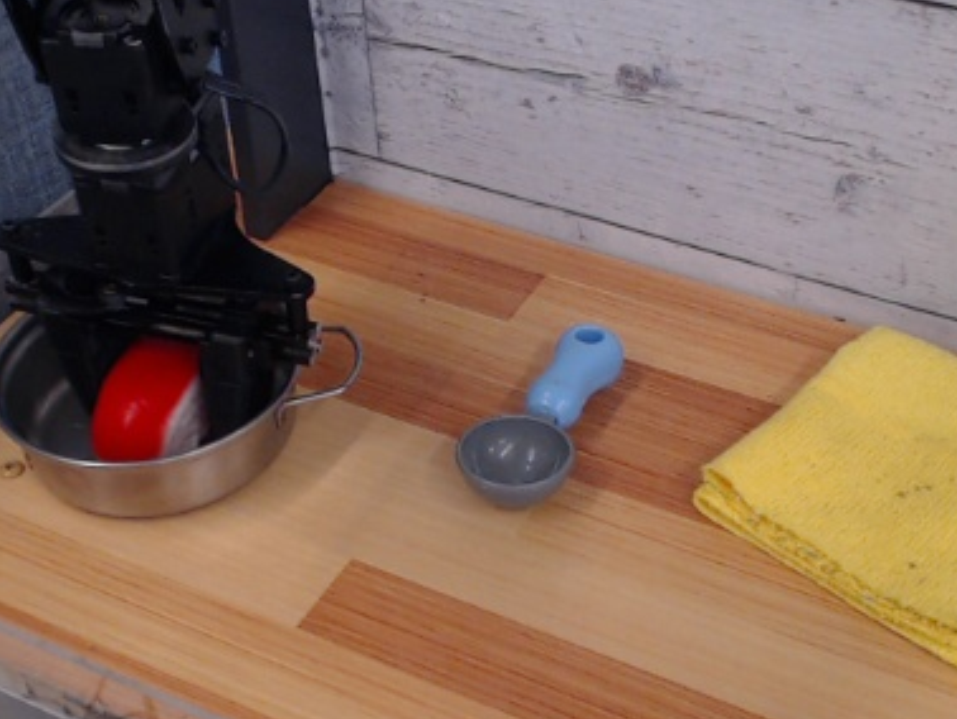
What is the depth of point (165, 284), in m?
0.459
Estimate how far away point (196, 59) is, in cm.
42.4
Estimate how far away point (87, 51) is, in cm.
40.5
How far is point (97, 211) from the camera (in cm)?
44.5
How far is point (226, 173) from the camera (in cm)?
47.8
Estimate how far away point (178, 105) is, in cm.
43.8
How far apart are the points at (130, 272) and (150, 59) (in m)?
0.073
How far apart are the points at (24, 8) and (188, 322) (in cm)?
10.7
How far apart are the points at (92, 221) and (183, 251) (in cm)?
2.7
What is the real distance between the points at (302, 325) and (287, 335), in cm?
0.6
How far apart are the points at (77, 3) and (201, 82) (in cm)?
3.8
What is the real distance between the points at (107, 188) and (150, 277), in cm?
3.1
